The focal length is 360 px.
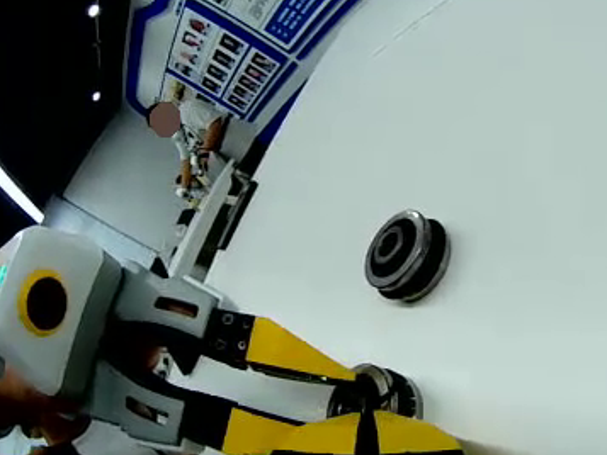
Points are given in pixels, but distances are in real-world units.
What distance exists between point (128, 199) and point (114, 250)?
24.53 inches

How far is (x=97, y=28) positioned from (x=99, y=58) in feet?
1.620

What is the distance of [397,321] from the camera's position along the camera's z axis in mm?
164

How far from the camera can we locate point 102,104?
3995 millimetres

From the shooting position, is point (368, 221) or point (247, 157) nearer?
point (368, 221)

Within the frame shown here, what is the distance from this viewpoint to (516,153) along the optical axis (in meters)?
0.145

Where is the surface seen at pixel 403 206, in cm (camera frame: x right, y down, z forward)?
(6.0, -1.3, 21.0)

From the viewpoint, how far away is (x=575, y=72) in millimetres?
128

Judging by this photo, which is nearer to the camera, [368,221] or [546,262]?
[546,262]

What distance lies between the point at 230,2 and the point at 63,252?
283.8 centimetres

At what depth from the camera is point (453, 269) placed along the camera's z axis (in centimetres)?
14.7

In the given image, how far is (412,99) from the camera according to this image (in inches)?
11.09

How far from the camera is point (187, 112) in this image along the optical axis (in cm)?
224.1

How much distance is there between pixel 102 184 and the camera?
3.951m

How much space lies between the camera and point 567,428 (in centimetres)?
6.9

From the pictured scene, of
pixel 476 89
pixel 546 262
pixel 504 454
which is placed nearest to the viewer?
pixel 504 454

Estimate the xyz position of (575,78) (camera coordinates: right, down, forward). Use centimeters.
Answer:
(12.7, -7.6, 12.7)

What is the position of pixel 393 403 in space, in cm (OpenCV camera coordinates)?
(3.1, 6.5, 11.8)

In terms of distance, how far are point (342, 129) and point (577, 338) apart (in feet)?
1.180

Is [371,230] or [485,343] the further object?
[371,230]

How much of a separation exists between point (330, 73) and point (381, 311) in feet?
2.110

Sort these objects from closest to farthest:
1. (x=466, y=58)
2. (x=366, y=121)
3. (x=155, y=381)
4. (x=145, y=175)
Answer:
(x=155, y=381)
(x=466, y=58)
(x=366, y=121)
(x=145, y=175)

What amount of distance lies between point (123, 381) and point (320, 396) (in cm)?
10.7
